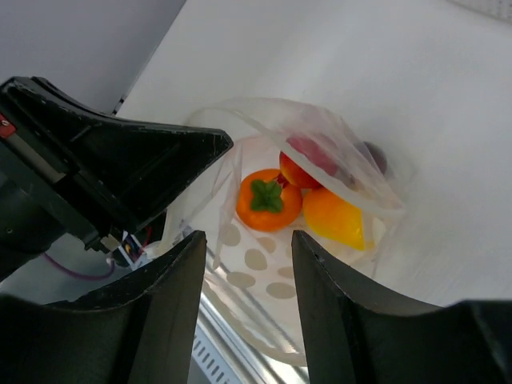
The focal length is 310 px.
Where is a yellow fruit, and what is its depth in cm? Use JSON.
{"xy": [331, 218], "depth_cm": 32.7}
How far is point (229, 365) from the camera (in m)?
0.435
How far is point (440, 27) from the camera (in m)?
0.381
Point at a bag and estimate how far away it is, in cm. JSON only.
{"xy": [250, 284], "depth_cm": 44.3}
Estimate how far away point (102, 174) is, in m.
0.176
